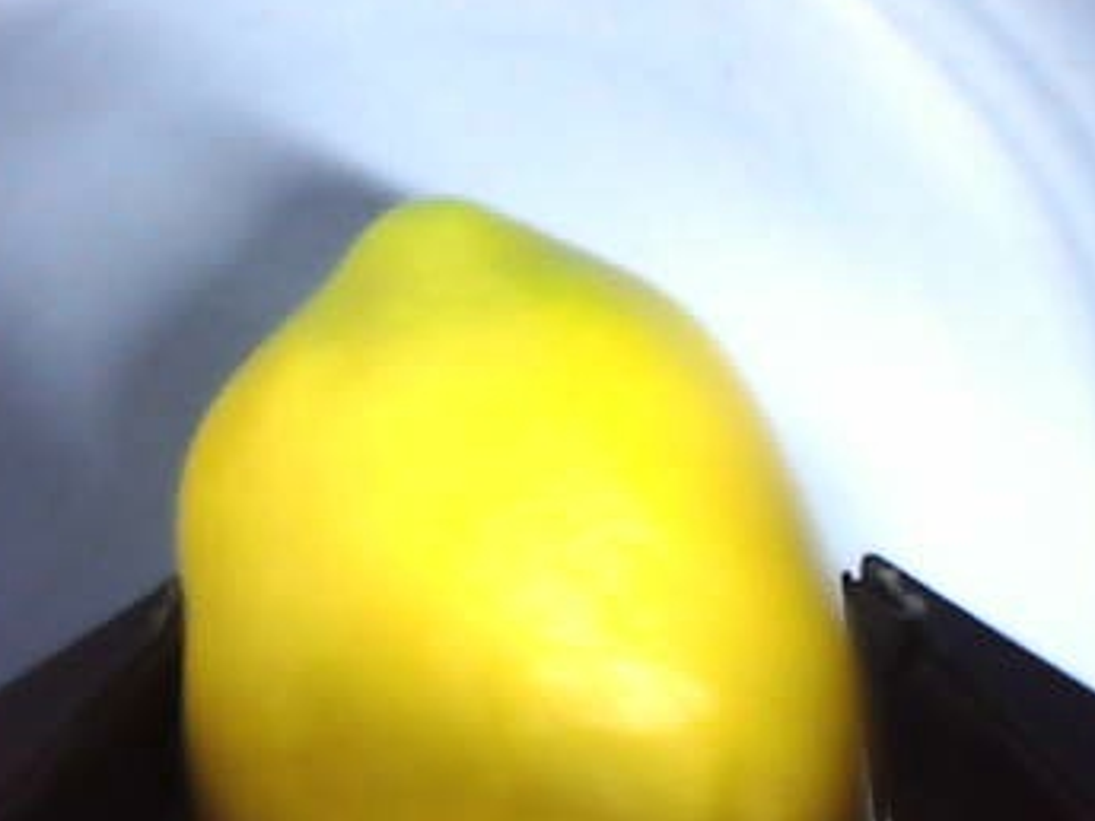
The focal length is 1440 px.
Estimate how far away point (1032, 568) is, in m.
0.177
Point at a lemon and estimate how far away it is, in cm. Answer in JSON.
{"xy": [517, 650], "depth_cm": 9.8}
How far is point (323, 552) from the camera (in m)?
0.105
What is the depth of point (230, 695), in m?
0.107
